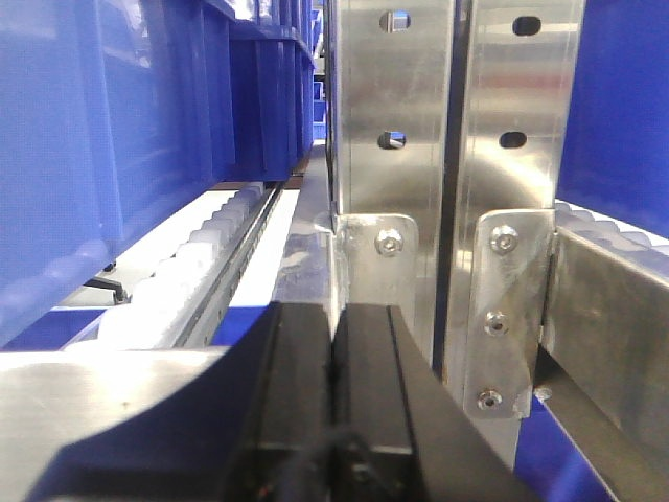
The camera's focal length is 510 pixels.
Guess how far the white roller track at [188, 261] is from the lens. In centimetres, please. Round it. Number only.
29
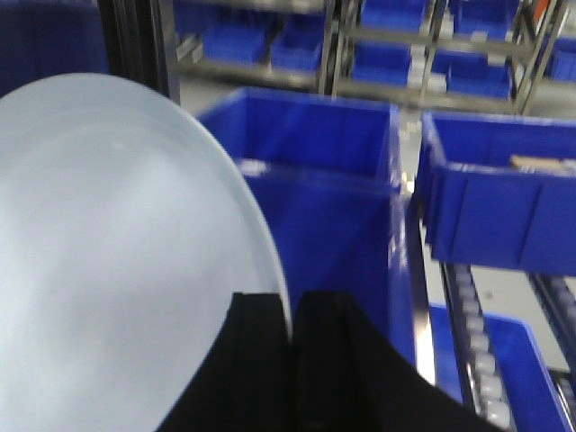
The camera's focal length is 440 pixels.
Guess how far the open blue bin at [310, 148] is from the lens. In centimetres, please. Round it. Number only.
102
